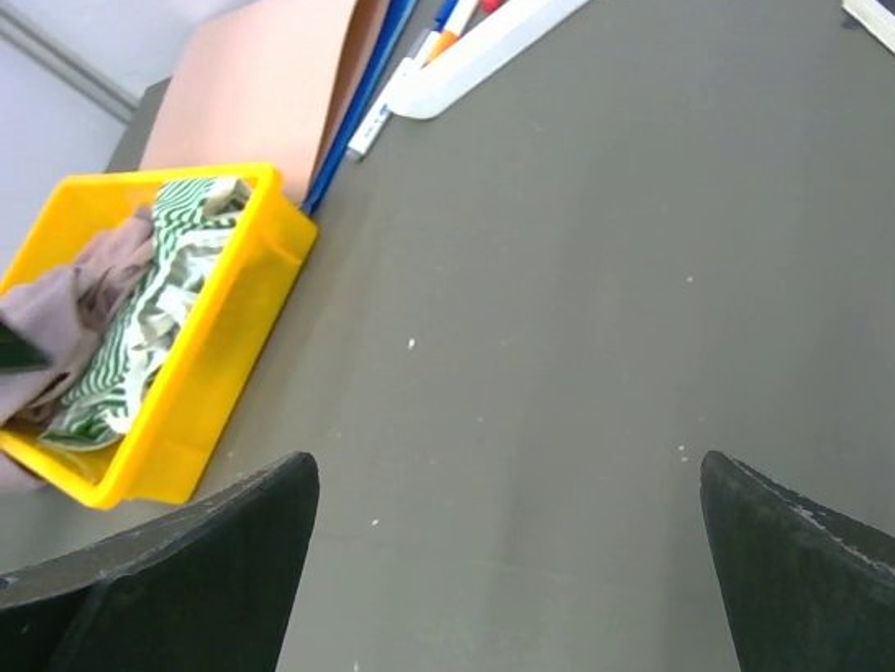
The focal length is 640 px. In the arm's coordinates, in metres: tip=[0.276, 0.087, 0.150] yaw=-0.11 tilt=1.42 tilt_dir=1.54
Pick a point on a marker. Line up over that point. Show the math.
Marker: at (453, 35)
Going straight down, the gripper lands at: (684, 580)
Error right in the picture: about -0.117 m
Error up in the picture: about 0.417 m
Picture right, in the arm's axes = (cos(yaw), sin(yaw)) = (cos(-0.11), sin(-0.11)) = (0.994, -0.110)
Picture up, in the arm's axes = (-sin(yaw), cos(yaw)) = (0.110, 0.994)
Move = error right * picture right + error up * picture up = -0.117 * (0.994, -0.110) + 0.417 * (0.110, 0.994) = (-0.070, 0.427) m
New position = tip + move = (0.276, 0.087) + (-0.070, 0.427) = (0.206, 0.514) m
Length of the move = sqrt((-0.070)^2 + 0.427^2) = 0.433 m
Lined up to begin with (within 0.02 m)? 0.433 >= 0.02, so no
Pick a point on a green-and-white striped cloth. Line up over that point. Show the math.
Green-and-white striped cloth: at (194, 208)
Going straight down, the gripper lands at: (684, 580)
Error right in the picture: about -0.283 m
Error up in the picture: about 0.264 m
Picture right, in the arm's axes = (cos(yaw), sin(yaw)) = (cos(-0.11), sin(-0.11)) = (0.994, -0.110)
Picture up, in the arm's axes = (-sin(yaw), cos(yaw)) = (0.110, 0.994)
Move = error right * picture right + error up * picture up = -0.283 * (0.994, -0.110) + 0.264 * (0.110, 0.994) = (-0.252, 0.294) m
New position = tip + move = (0.276, 0.087) + (-0.252, 0.294) = (0.024, 0.381) m
Length of the move = sqrt((-0.252)^2 + 0.294^2) = 0.387 m
Lined up to begin with (within 0.02 m)? 0.387 >= 0.02, so no
